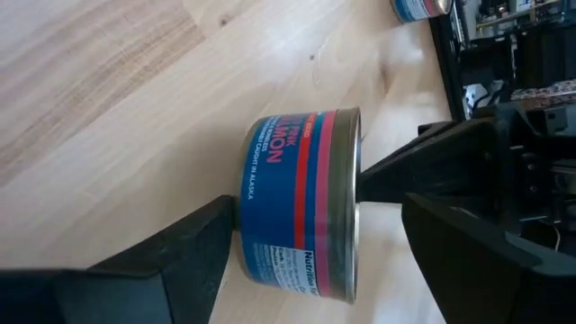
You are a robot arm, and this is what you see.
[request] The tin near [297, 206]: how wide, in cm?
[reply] 4.3 cm.
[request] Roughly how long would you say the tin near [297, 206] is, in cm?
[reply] 7.1 cm.
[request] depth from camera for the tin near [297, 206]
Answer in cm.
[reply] 10.1 cm.
